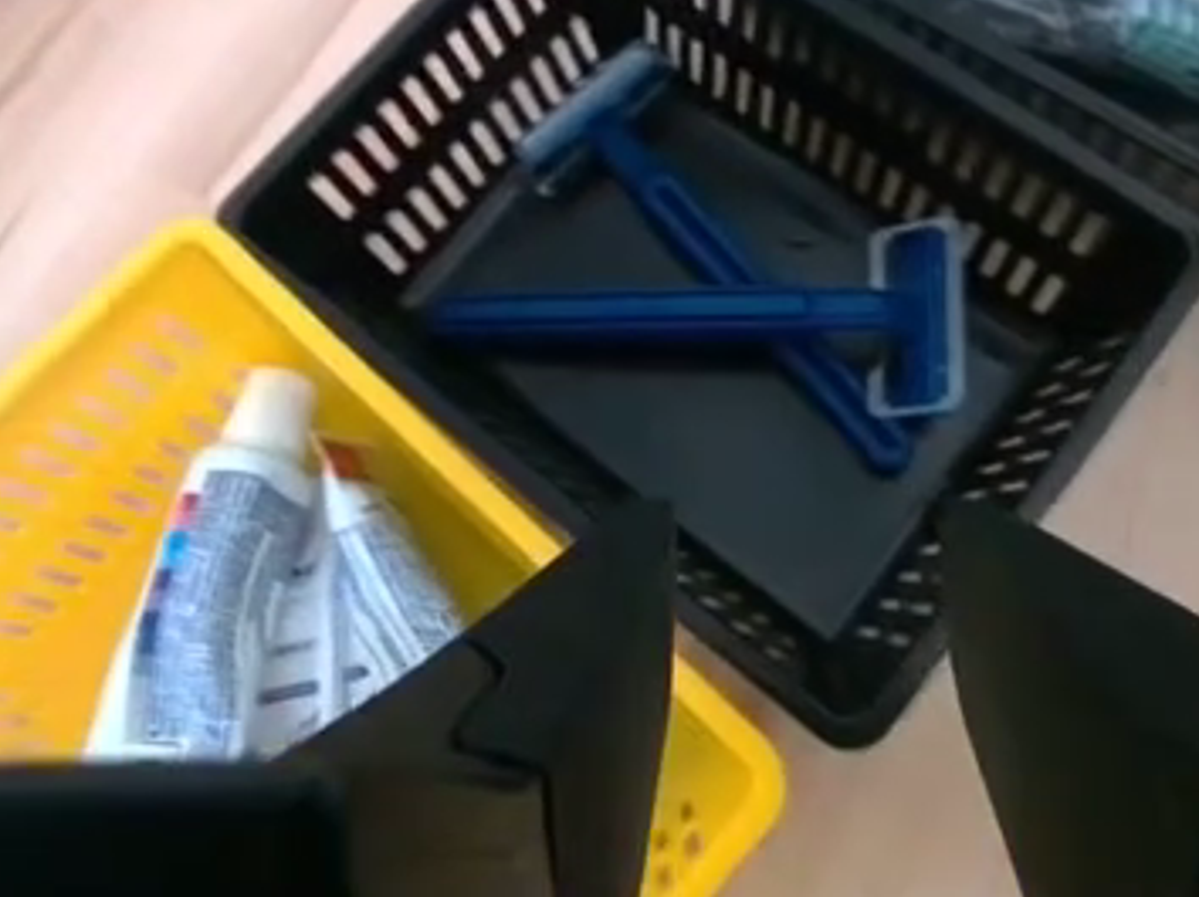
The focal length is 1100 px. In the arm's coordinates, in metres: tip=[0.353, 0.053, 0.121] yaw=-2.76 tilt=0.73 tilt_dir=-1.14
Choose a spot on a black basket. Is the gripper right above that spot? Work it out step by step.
Black basket: at (828, 133)
Spot straight below the gripper: (799, 655)
Gap right in the image ~ 0.009 m
Gap up in the image ~ 0.115 m
Image right, in the arm's axes = (cos(yaw), sin(yaw)) = (cos(-2.76), sin(-2.76)) = (-0.928, -0.372)
Image up, in the arm's axes = (-sin(yaw), cos(yaw)) = (0.372, -0.928)
Move = gap right * image right + gap up * image up = 0.009 * (-0.928, -0.372) + 0.115 * (0.372, -0.928) = (0.034, -0.110) m
Target = tip + move = (0.353, 0.053) + (0.034, -0.110) = (0.387, -0.057) m
Length of the move = sqrt(0.034**2 + (-0.110)**2) = 0.115 m
Lined up (within 0.02 m)? 0.115 >= 0.02, so no
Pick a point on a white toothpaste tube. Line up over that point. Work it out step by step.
White toothpaste tube: at (181, 692)
Spot straight below the gripper: (799, 655)
Gap right in the image ~ -0.113 m
Gap up in the image ~ -0.004 m
Image right, in the arm's axes = (cos(yaw), sin(yaw)) = (cos(-2.76), sin(-2.76)) = (-0.928, -0.372)
Image up, in the arm's axes = (-sin(yaw), cos(yaw)) = (0.372, -0.928)
Move = gap right * image right + gap up * image up = -0.113 * (-0.928, -0.372) + (-0.004) * (0.372, -0.928) = (0.103, 0.046) m
Target = tip + move = (0.353, 0.053) + (0.103, 0.046) = (0.456, 0.099) m
Length of the move = sqrt(0.103**2 + 0.046**2) = 0.113 m
Already lined up (within 0.02 m)? 0.113 >= 0.02, so no
